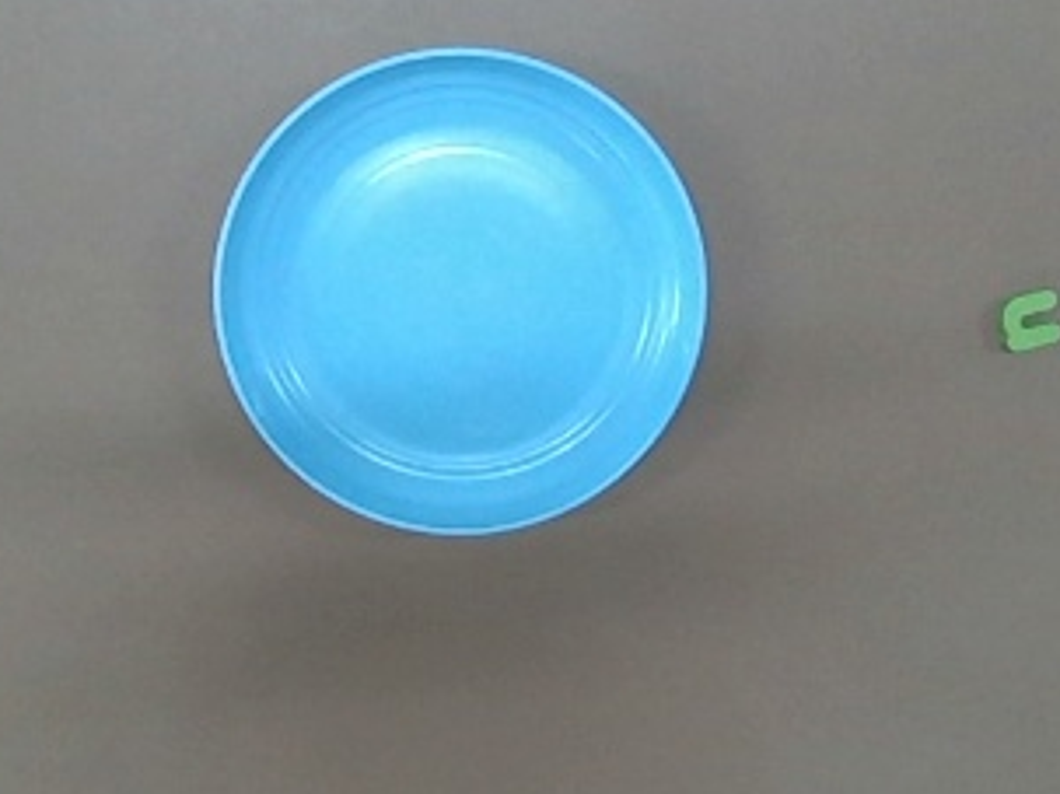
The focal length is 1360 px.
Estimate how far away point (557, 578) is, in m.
0.591
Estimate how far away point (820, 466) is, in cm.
58.4
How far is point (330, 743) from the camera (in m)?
0.603
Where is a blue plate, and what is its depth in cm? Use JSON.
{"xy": [463, 271], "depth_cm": 56.2}
